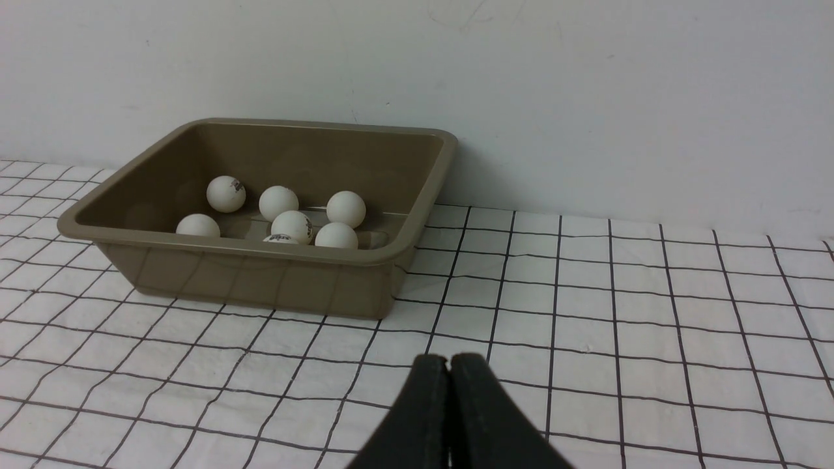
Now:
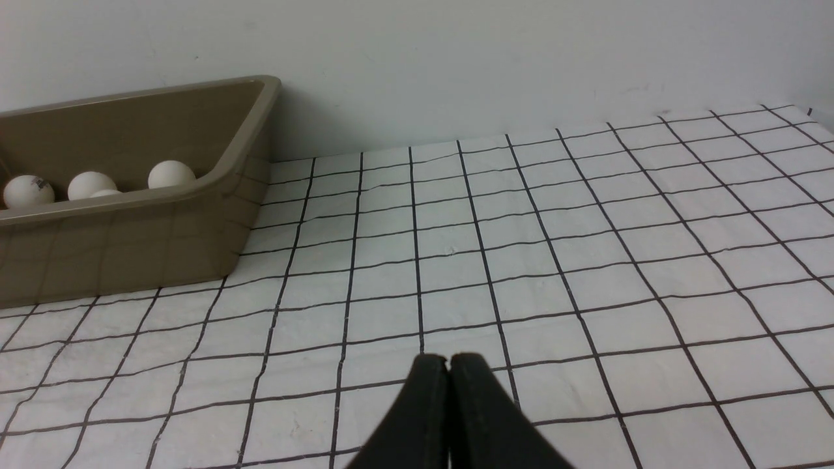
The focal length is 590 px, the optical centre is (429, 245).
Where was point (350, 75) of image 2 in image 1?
[521, 143]
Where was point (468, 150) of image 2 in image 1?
[619, 235]
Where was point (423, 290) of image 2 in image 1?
[554, 386]
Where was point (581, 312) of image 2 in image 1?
[704, 456]
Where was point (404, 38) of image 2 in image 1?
[582, 121]
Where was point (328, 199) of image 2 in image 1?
[477, 257]
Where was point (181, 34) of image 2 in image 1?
[380, 82]
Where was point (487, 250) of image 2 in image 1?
[622, 358]
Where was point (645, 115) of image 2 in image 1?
[809, 237]
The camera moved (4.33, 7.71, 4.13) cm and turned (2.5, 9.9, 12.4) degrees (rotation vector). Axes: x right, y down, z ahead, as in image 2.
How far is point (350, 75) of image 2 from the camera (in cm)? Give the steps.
Same point in image 1: (521, 143)
Lens distortion: small
Corrected for the turn = (521, 143) rotated by (-2.5, -9.9, -12.4) degrees = (398, 164)
Parallax in y = 164 - 75 = 89 px
Pixels from centre = 164 - 245 = -81 px
Depth = (focal length * move down - pixels from centre * move ahead) / parallax = (590 * 7.71 - (-81) * 4.13) / 89 = (4548.9 - (-334.53)) / 89 = 4883.43 / 89 = 54.9 cm
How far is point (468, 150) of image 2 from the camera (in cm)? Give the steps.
Same point in image 1: (619, 235)
Lens distortion: small
Corrected for the turn = (619, 235) rotated by (-2.5, -9.9, -12.4) degrees = (508, 232)
Parallax in y = 232 - 150 = 82 px
Pixels from centre = 232 - 245 = -13 px
Depth = (focal length * move down - pixels from centre * move ahead) / parallax = (590 * 7.71 - (-13) * 4.13) / 82 = (4548.9 - (-53.69)) / 82 = 4602.59 / 82 = 56.1 cm
